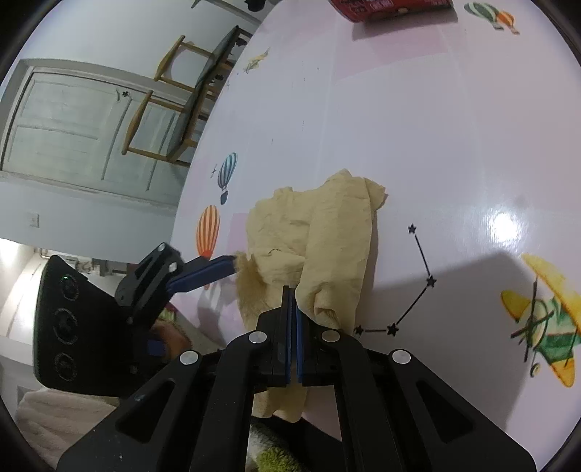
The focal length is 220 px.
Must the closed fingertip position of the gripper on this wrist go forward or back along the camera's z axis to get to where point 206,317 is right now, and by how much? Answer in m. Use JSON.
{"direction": "forward", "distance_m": 0.080}

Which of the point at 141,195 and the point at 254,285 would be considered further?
the point at 141,195

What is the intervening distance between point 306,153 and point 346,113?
3.9 cm

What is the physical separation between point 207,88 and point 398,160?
1.331 m

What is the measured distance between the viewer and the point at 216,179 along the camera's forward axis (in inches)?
9.47

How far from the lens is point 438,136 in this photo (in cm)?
8.3

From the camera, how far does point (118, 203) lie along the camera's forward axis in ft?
4.508

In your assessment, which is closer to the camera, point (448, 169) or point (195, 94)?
point (448, 169)

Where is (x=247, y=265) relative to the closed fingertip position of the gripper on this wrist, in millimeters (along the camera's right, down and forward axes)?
(-30, -22, 1)

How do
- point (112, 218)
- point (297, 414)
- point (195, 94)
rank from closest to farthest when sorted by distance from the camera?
1. point (297, 414)
2. point (195, 94)
3. point (112, 218)

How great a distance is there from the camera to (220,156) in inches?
9.78

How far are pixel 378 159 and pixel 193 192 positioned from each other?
27.1 cm

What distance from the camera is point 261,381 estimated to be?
69 mm

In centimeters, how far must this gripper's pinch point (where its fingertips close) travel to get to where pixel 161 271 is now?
10.0

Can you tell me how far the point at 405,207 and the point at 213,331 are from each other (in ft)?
0.640

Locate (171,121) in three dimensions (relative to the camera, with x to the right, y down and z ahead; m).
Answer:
(-1.011, -0.973, 1.435)

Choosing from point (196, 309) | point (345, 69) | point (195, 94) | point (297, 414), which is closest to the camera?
point (297, 414)

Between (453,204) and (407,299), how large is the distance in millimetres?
45

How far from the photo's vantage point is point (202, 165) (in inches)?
11.48

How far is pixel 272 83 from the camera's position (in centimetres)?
20.2

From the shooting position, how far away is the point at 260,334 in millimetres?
84

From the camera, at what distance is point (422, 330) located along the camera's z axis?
0.256ft

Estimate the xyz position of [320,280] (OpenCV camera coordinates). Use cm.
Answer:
(1.0, 1.7, 9.4)

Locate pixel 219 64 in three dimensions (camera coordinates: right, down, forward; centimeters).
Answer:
(-43.0, -99.5, 91.9)

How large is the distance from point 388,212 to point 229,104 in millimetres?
293

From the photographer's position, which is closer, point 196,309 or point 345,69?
point 345,69

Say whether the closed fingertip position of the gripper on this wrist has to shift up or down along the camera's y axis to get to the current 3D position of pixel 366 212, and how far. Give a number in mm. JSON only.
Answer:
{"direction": "up", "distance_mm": 49}
